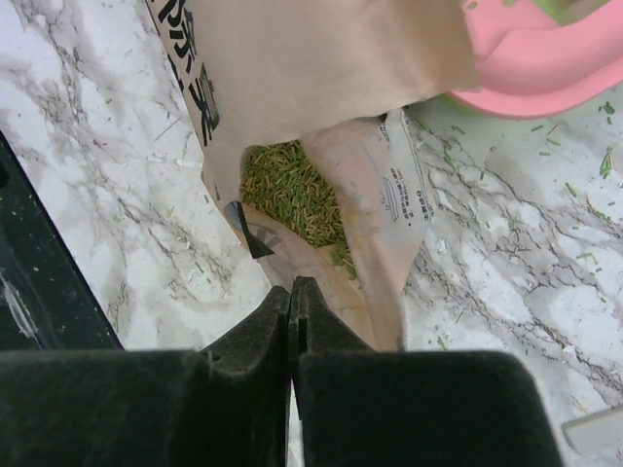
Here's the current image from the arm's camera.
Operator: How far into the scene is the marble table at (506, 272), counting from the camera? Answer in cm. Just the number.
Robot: 29.6
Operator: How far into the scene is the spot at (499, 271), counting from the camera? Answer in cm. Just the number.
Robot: 29.7
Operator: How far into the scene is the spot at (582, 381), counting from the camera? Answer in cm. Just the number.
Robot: 28.6
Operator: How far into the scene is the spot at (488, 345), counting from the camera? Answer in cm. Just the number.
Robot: 29.5
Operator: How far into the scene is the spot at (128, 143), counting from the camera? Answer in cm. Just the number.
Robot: 34.2
